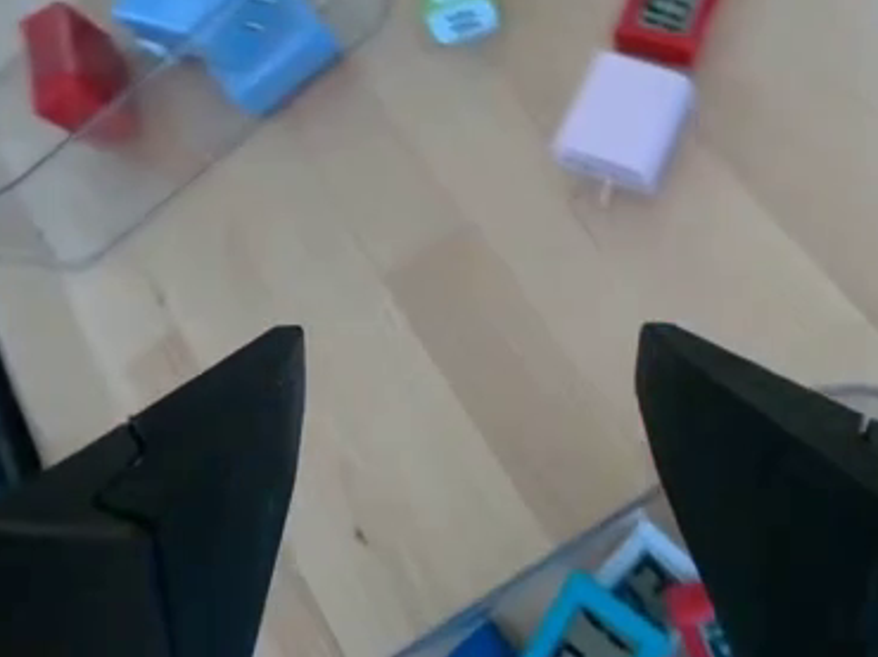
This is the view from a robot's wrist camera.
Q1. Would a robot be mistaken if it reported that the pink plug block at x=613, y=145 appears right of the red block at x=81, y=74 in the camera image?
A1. no

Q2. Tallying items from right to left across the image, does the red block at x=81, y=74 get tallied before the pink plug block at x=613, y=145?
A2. no

